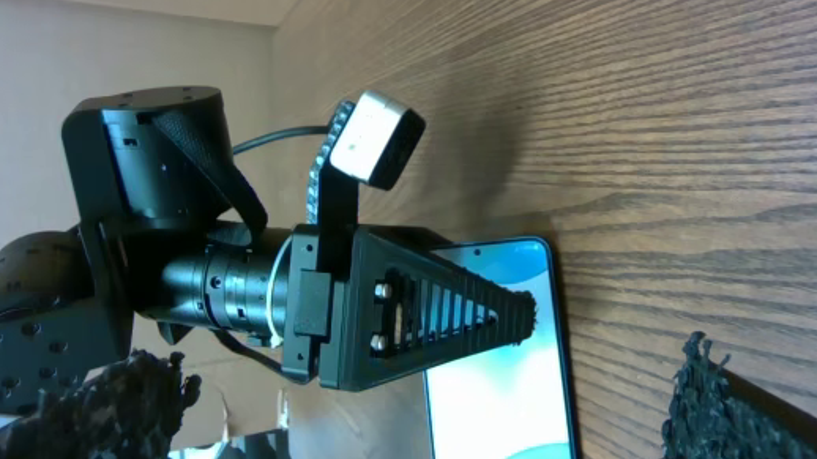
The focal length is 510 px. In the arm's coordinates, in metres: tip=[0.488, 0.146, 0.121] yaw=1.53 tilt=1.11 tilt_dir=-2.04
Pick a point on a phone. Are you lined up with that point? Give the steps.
Phone: at (496, 393)
Spot straight below the gripper: (803, 299)
Error right in the picture ≈ -0.161 m
Error up in the picture ≈ -0.093 m
Picture right, in the arm's axes = (cos(yaw), sin(yaw)) = (cos(1.53), sin(1.53)) = (0.041, 0.999)
Picture up, in the arm's axes = (-sin(yaw), cos(yaw)) = (-0.999, 0.041)
Move = error right * picture right + error up * picture up = -0.161 * (0.041, 0.999) + (-0.093) * (-0.999, 0.041) = (0.086, -0.165) m
New position = tip + move = (0.488, 0.146) + (0.086, -0.165) = (0.574, -0.019) m
Length of the move = sqrt(0.086^2 + (-0.165)^2) = 0.186 m
Lined up (within 0.02 m)? 0.186 >= 0.02, so no
